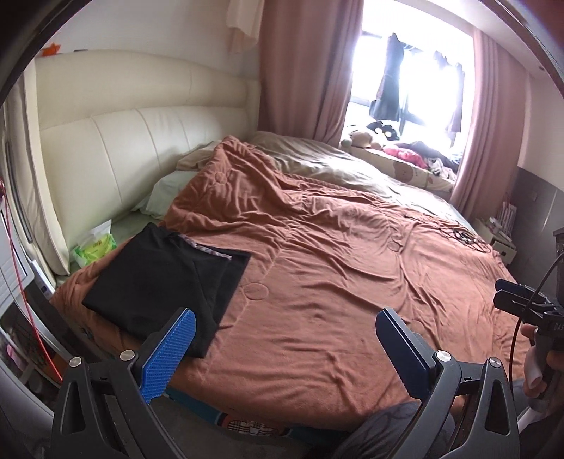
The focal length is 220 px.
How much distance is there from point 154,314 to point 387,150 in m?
1.94

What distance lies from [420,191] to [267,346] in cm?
160.1

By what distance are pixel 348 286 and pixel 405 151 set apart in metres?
1.65

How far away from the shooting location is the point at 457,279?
0.59m

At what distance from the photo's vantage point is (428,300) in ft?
1.63

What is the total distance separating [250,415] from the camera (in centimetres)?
26.7

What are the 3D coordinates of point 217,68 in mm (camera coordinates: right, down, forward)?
(-387, -1038, 930)

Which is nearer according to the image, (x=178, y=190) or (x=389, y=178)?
(x=178, y=190)

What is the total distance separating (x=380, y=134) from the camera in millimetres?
1792

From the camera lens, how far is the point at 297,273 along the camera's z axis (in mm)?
523

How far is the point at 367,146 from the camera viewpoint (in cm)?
156.7

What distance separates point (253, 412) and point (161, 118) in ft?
3.22

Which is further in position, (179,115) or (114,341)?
(179,115)

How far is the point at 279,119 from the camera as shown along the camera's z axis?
4.818ft

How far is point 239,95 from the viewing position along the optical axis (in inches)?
48.74

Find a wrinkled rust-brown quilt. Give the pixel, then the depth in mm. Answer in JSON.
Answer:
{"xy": [334, 254], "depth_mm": 624}

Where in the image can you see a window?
[415, 64]

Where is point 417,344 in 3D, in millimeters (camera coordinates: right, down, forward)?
(56, 41, 72)

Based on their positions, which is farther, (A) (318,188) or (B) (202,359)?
(A) (318,188)
